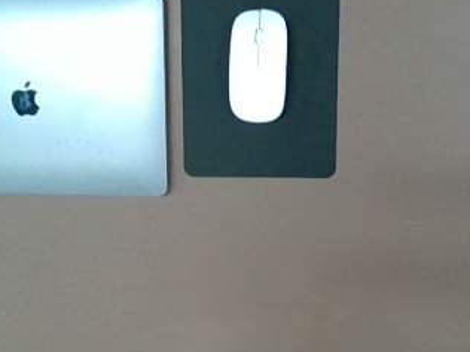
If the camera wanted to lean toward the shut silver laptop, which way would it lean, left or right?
left
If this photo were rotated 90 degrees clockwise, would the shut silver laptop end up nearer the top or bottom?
top
